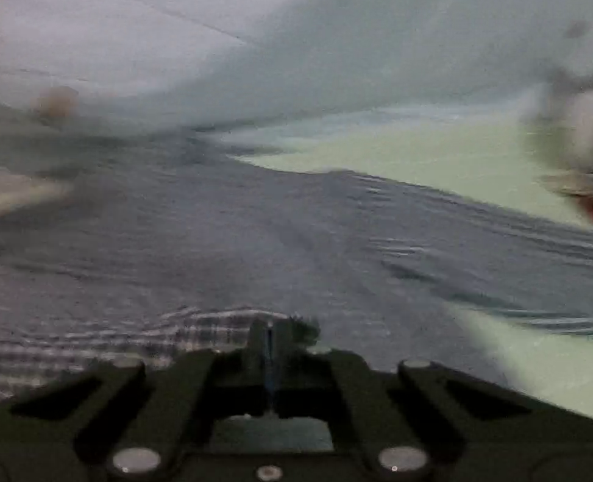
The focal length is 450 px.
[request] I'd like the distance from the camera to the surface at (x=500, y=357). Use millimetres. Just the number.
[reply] 283
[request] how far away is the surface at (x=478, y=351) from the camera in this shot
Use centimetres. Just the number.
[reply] 28.6
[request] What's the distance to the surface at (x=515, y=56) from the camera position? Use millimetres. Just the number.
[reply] 621
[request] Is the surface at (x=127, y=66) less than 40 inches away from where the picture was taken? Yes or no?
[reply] Yes.
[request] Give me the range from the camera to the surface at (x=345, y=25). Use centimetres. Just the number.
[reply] 53.5
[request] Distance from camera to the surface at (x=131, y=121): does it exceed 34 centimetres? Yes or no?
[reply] Yes.
